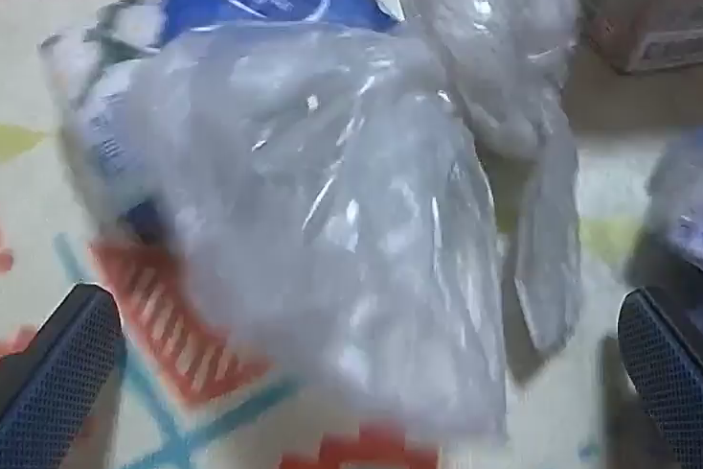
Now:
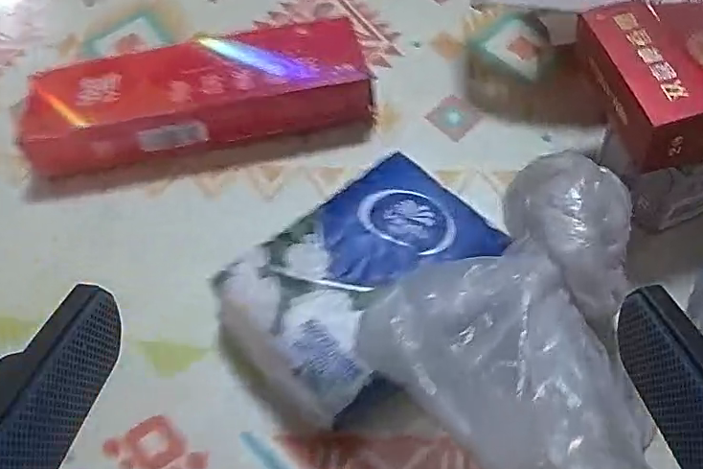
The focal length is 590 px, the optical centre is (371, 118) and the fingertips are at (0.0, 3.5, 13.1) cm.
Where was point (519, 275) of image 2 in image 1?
[371, 54]
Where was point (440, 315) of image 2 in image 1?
[247, 90]
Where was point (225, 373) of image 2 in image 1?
[56, 163]
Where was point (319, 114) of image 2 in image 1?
out of view
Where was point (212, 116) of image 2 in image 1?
out of view
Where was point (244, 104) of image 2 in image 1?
out of view
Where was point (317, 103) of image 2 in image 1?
out of view
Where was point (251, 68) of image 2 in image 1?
out of view
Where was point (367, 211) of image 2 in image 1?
out of view
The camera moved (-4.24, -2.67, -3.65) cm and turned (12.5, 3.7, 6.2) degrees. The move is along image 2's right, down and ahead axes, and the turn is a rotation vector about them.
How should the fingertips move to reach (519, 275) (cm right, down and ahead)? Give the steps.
Match in image 1: (371, 54)
Lens distortion: small
Without the rotation = (371, 54) rotated by (-12.5, -3.7, -6.2) degrees = (333, 185)
Disparity in x = 333 - 519 = -186 px
Pixels from centre = 333 - 371 = -38 px
Depth = (focal length × move right - pixels from centre × move ahead) / disparity = (590 × (-4.24) - (-38) × (-3.65)) / (-186) = (-2501.6 - 138.7) / (-186) = -2640.3 / (-186) = 14.2 cm
Right of the camera ≈ 3.7 cm
Down from the camera ≈ 4.0 cm
Offset = (right, down, depth) - fingertips = (3.7, 4.0, 14.2) - (0.0, 3.5, 13.1) = (3.7, 0.5, 1.1) cm
If I closed now, would that point be between the fingertips? maybe
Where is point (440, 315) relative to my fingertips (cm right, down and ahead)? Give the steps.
Match in image 1: (247, 90)
Lens distortion: small
Without the rotation = (247, 90) rotated by (-12.5, -3.7, -6.2) degrees = (209, 236)
Disparity in x = 209 - 440 = -231 px
Pixels from centre = 209 - 371 = -162 px
Depth = (focal length × move right - pixels from centre × move ahead) / disparity = (590 × (-4.24) - (-162) × (-3.65)) / (-231) = (-2501.6 - 591.3) / (-231) = -3092.9 / (-231) = 13.4 cm
Right of the camera ≈ 1.6 cm
Down from the camera ≈ 4.7 cm
Offset = (right, down, depth) - fingertips = (1.6, 4.7, 13.4) - (0.0, 3.5, 13.1) = (1.6, 1.2, 0.3) cm
If I closed now, would that point be between the fingertips? maybe
